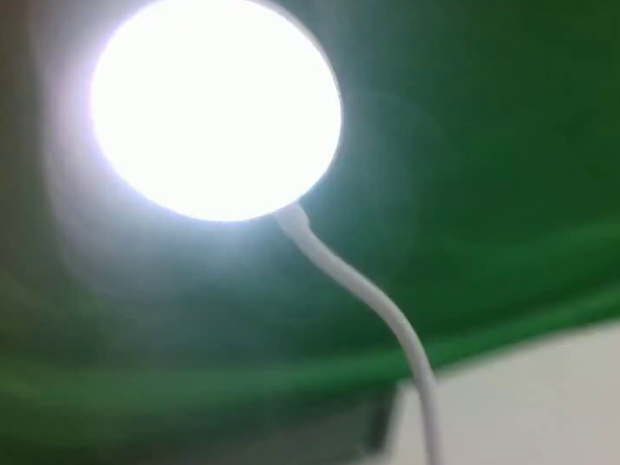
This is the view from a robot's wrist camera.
[request] Estimate the real-world distance between the spot at column 592, row 184 and the spot at column 557, row 350. [inches]
[reply] 5.2 inches
[request] How far away from the viewer does the spot at column 482, row 120 sit? [inches]
[reply] 21.7 inches
[request] Please tell me the depth of the spot at column 158, row 277 as seen from the camera. [inches]
[reply] 24.5 inches
[request] Find the depth of the spot at column 66, row 271. [inches]
[reply] 24.4 inches
